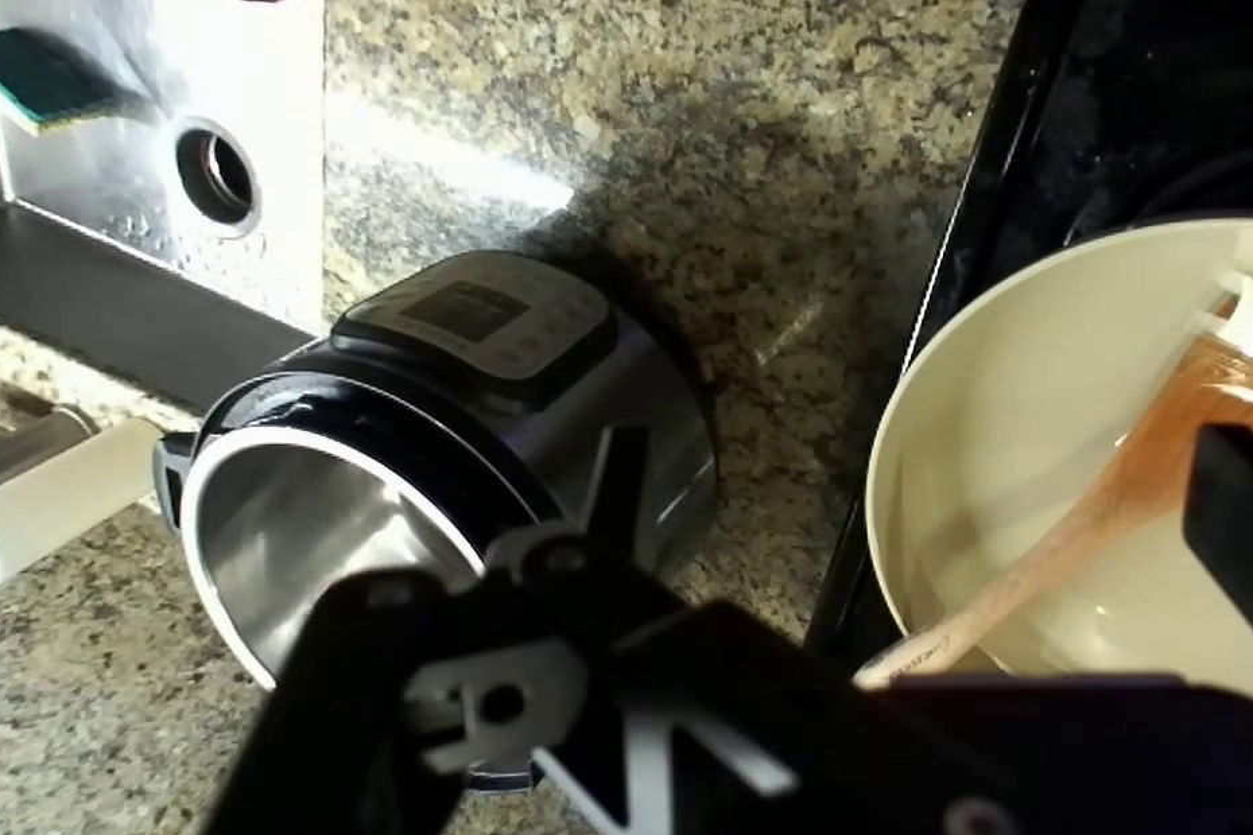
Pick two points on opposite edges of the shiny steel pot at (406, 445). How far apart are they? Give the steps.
Actual size ≈ 26.8 cm
Edges: (178, 525), (691, 375)
Size in the image = √((691 - 178)² + (525 - 375)²) = 534 px
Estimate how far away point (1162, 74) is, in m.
0.39
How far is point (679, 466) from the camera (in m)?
0.54
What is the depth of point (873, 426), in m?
0.57
